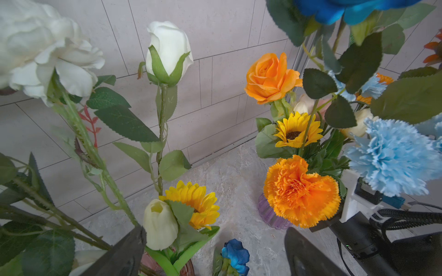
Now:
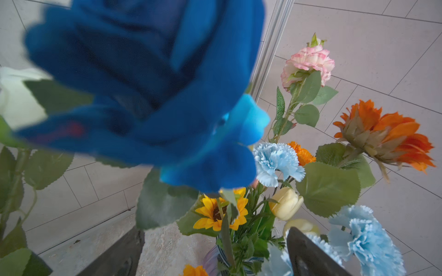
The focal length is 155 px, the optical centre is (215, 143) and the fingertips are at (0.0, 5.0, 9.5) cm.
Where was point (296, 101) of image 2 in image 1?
[375, 26]
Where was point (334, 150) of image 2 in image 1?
[421, 73]
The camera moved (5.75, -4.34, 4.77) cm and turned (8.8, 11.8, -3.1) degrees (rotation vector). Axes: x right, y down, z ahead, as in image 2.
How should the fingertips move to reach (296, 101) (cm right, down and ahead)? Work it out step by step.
Match in image 1: (375, 26)
Lens distortion: small, but non-square pixels can throw off triangulation
Estimated depth ≈ 26.1 cm
Right of the camera ≈ 13.6 cm
Down from the camera ≈ -6.6 cm
From the fingertips = (right, down, depth) - fingertips = (13.6, -6.6, 26.1) - (0.0, 5.0, 9.5) = (13.6, -11.6, 16.6) cm
If I closed now, would that point be between the fingertips? no
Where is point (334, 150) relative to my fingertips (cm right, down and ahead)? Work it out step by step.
Match in image 1: (421, 73)
Lens distortion: small, but non-square pixels can throw off triangulation
Estimated depth ≈ 20.0 cm
Right of the camera = (x - centre x) · depth / focal length = (334 - 215) · 20.0 / 155 = 15.4 cm
Down from the camera = (y - centre y) · depth / focal length = (150 - 143) · 20.0 / 155 = 0.9 cm
From the fingertips = (right, down, depth) - fingertips = (15.4, 0.9, 20.0) - (0.0, 5.0, 9.5) = (15.4, -4.1, 10.5) cm
If I closed now, would that point be between the fingertips? no
